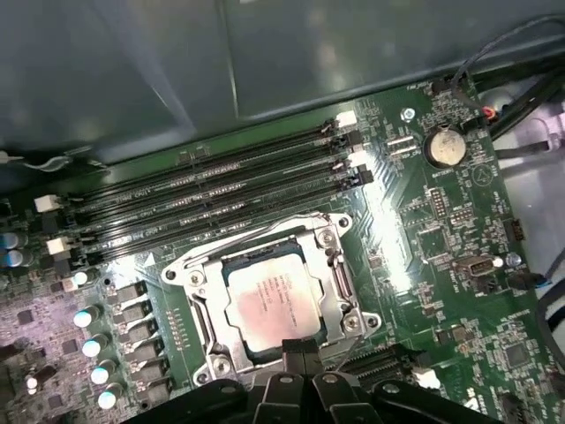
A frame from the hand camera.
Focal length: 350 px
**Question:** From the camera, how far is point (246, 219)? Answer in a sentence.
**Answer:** Point (246, 219) sits 18.2 cm from the camera.

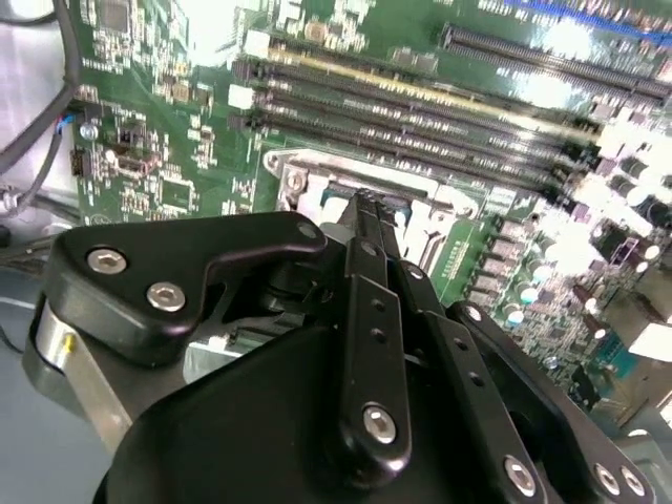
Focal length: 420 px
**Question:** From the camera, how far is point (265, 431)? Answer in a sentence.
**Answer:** Point (265, 431) sits 6.2 cm from the camera.

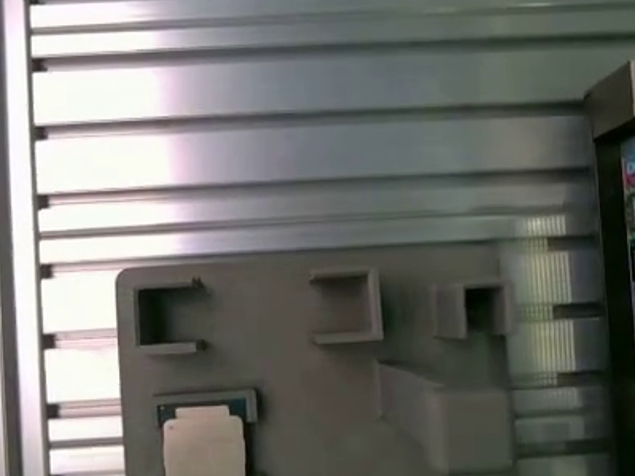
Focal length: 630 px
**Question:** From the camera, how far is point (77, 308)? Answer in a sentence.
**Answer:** Point (77, 308) sits 34.9 cm from the camera.

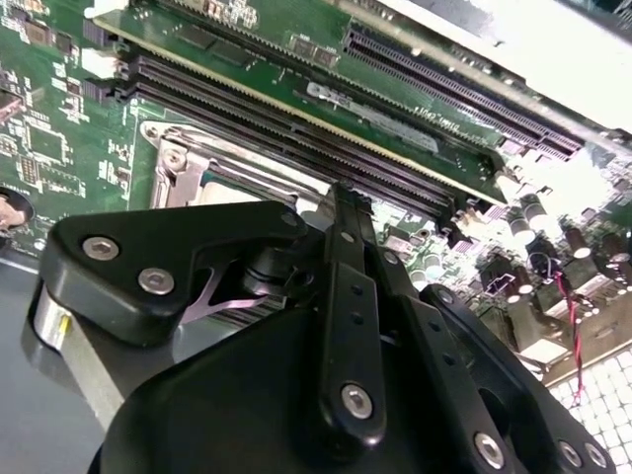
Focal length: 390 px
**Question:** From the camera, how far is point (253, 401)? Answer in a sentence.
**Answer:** Point (253, 401) sits 6.2 cm from the camera.

